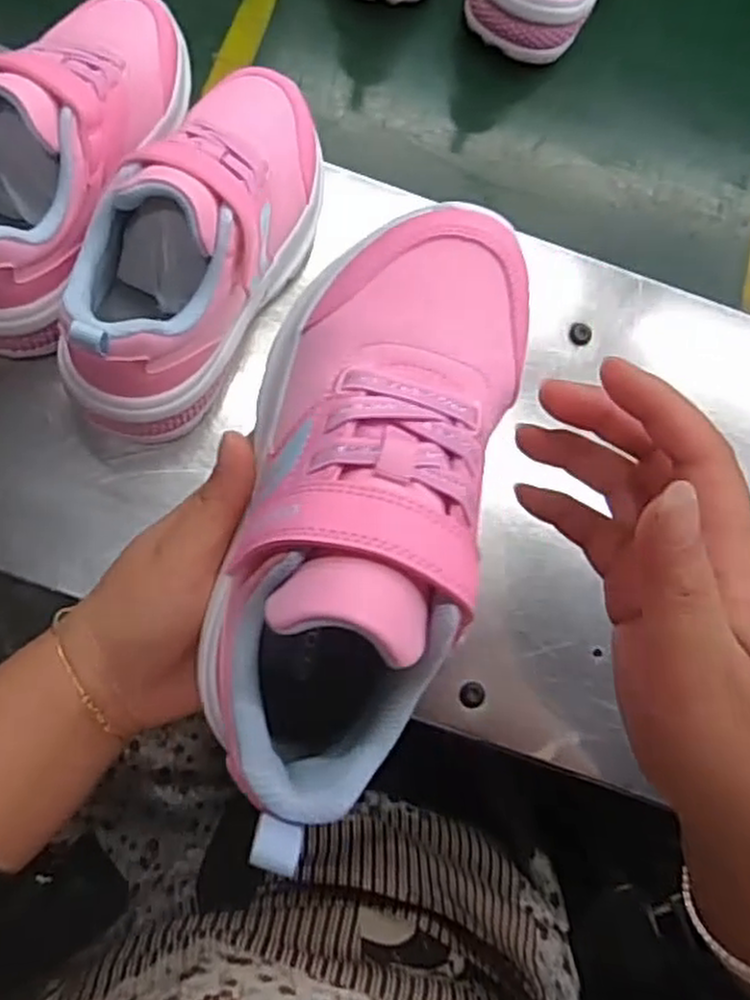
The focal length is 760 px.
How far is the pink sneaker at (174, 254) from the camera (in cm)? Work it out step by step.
Edge pixels: (295, 84), (82, 411)
Physical size across the view ≈ 17.7 cm
Size in the image = √((295 - 82)² + (411 - 84)²) = 390 px
Depth = focal length · physical size / size in the image = 760 · 17.7 / 390 = 34.5 cm
